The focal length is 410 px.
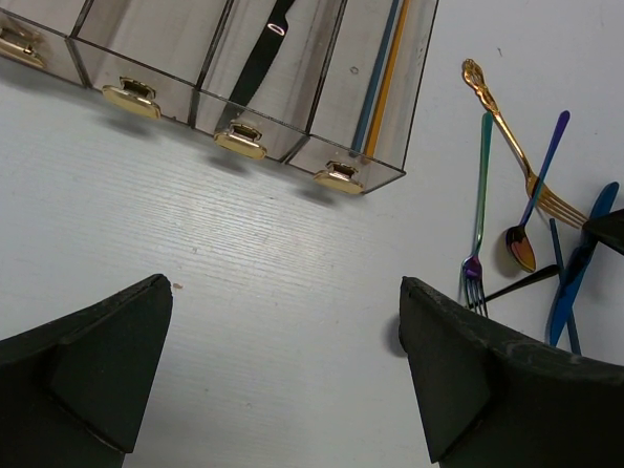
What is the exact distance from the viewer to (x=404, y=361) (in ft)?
1.171

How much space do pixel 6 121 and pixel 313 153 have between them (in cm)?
22.0

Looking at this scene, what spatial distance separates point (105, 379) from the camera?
0.099 meters

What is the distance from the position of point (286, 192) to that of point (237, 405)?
0.563 ft

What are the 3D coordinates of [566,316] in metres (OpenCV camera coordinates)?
(0.259, 0.084, 0.422)

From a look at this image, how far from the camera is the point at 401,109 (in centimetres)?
37.7

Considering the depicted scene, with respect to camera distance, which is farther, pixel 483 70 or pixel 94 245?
pixel 483 70

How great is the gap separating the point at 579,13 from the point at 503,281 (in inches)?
13.78

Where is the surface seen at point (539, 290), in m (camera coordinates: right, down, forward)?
(0.229, 0.056, 0.418)

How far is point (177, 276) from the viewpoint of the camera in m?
0.306

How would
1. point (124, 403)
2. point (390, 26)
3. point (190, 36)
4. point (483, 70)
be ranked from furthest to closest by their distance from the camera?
1. point (483, 70)
2. point (390, 26)
3. point (190, 36)
4. point (124, 403)

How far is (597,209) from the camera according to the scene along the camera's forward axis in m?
0.458

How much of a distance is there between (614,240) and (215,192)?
37.1 cm

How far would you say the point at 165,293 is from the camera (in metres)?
0.144

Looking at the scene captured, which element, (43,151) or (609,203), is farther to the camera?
(609,203)

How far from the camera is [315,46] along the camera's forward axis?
373 millimetres

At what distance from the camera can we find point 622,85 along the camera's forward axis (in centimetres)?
50.7

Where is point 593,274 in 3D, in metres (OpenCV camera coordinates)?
(0.300, 0.043, 0.445)

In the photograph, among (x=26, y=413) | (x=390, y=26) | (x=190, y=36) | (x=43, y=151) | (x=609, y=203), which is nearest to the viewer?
(x=26, y=413)

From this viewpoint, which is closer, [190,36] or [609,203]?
[190,36]

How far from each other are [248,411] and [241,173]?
18.6 centimetres

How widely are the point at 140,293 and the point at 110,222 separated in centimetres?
20.0

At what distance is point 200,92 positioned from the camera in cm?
26.4
